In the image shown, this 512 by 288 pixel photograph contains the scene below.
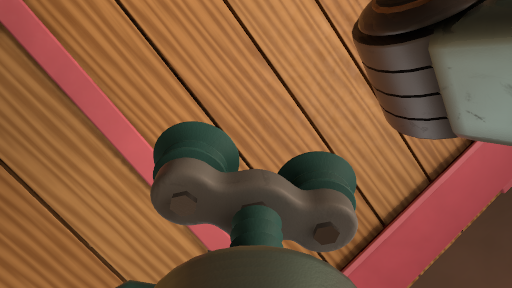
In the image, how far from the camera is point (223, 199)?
0.355 ft

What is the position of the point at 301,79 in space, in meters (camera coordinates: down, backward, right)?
(-0.249, -1.312, 0.176)

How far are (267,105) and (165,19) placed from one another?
0.47 meters

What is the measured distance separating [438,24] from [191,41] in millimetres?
1079

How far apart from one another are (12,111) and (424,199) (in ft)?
5.16

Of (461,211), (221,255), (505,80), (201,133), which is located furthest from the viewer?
(461,211)

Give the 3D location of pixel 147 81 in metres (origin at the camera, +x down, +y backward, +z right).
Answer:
(-0.213, -1.155, -0.369)

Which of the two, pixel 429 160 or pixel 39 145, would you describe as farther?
pixel 429 160

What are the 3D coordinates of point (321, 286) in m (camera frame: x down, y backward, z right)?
(0.026, -0.062, 0.012)

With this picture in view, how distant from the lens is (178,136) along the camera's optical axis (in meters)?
0.12

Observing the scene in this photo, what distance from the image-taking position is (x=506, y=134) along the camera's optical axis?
20.2 centimetres

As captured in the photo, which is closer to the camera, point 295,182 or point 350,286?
point 350,286

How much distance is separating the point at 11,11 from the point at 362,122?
1271 mm

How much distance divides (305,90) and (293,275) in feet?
4.25

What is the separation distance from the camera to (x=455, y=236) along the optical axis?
1544 mm

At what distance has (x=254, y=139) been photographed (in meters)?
1.28

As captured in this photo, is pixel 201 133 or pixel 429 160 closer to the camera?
pixel 201 133

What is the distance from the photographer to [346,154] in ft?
4.59

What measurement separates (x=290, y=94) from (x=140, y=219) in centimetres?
72.4

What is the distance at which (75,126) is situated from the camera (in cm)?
110.6

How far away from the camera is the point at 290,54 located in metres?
1.29

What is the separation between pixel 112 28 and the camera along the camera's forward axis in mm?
1109

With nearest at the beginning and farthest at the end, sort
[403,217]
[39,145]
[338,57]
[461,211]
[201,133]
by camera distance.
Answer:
[201,133]
[39,145]
[338,57]
[403,217]
[461,211]
